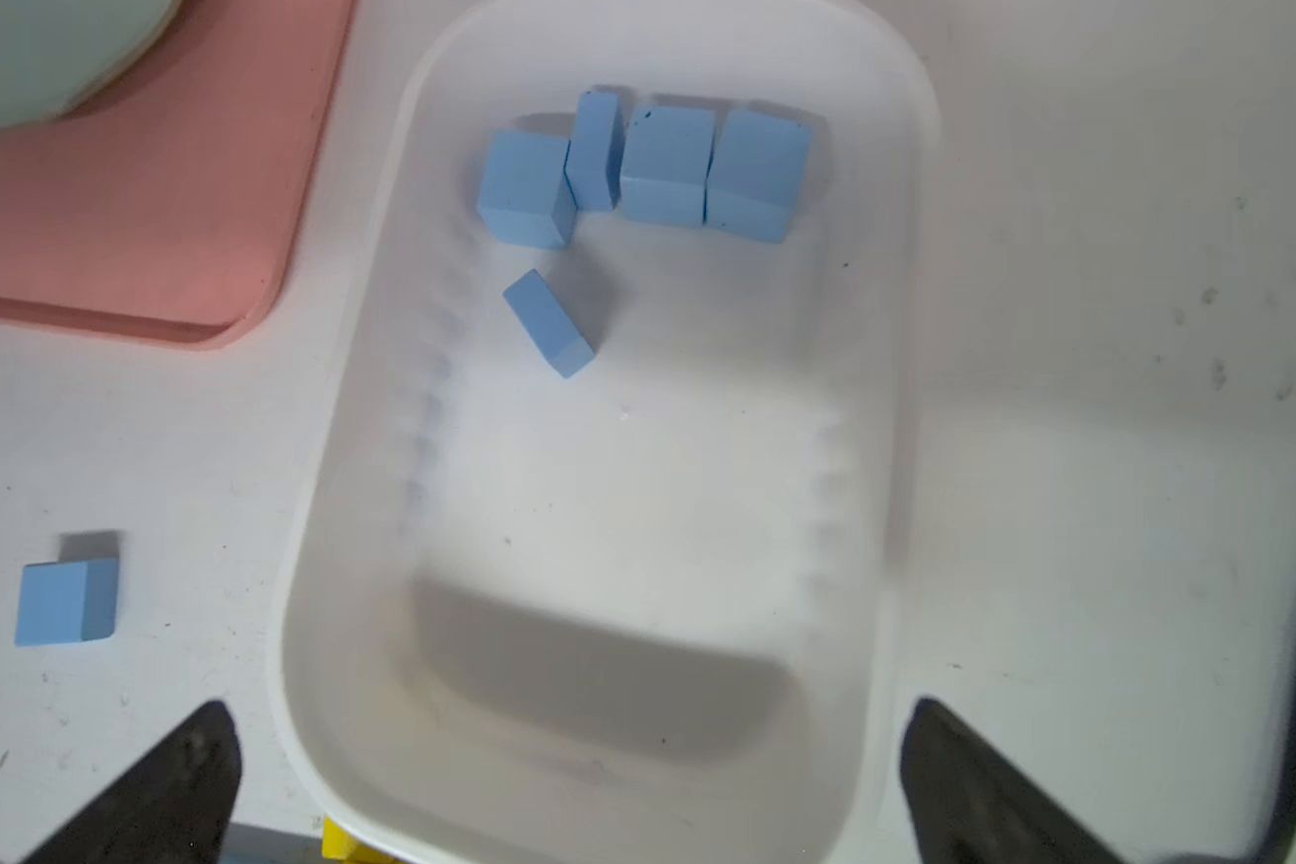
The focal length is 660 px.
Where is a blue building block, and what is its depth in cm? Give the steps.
Position in the image: (662, 167)
Opposite edges: (623, 158), (708, 171)
Size in pixels = √((708 - 623)² + (171 - 158)²) = 86 px
Physical size ≈ 3.0 cm
Depth = focal length · physical size / size in pixels = 660 · 3.0 / 86 = 23.0 cm
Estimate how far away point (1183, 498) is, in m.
0.210
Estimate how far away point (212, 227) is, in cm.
29.7
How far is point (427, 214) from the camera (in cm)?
23.5
